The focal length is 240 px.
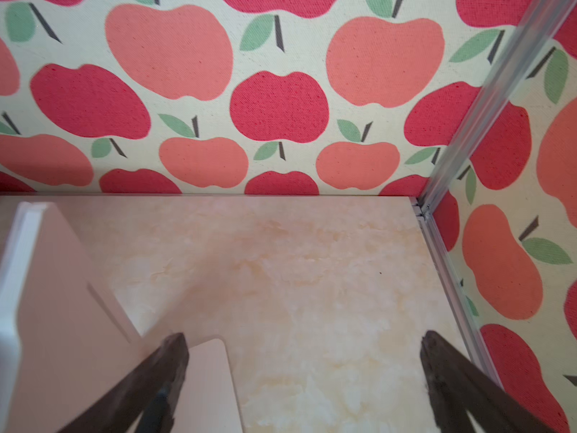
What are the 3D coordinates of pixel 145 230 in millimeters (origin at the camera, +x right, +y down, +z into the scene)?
(-296, 27, 522)

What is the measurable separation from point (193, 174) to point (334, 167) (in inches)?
12.76

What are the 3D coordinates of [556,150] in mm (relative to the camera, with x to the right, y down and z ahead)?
(388, -88, 325)

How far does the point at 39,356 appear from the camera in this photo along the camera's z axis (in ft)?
0.514

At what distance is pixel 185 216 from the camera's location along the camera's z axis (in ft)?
1.783

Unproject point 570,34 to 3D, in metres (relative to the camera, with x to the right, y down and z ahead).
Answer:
(0.392, -0.235, 0.306)

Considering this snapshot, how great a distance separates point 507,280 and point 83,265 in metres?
0.586

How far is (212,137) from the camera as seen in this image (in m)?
0.498

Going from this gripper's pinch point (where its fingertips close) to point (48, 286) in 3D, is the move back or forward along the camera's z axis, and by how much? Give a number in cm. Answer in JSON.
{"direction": "forward", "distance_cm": 7.2}

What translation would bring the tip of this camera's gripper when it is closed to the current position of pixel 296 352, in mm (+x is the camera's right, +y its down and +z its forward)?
(8, 152, 290)

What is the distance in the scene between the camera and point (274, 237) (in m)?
0.510

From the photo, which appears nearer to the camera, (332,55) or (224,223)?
(332,55)

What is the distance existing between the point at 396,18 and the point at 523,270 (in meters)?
0.423

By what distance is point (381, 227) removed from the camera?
0.527 metres

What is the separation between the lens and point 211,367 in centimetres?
37.5

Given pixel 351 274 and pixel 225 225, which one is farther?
pixel 225 225

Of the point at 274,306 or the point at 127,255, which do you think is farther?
the point at 127,255

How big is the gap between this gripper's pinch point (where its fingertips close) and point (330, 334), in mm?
340

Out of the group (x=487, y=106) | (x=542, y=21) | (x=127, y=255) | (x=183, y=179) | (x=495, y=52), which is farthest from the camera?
(x=183, y=179)

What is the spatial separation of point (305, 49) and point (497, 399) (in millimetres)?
434

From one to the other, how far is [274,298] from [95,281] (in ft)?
0.872

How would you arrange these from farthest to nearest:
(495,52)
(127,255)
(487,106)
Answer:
(127,255) > (487,106) > (495,52)

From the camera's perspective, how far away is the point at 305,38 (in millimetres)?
369

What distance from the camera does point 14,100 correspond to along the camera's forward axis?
45.2 cm

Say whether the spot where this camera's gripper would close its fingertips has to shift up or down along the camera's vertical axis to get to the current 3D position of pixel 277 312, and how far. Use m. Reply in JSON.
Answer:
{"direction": "down", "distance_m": 0.106}

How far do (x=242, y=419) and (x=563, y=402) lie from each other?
0.442 metres

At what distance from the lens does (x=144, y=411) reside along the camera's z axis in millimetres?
85
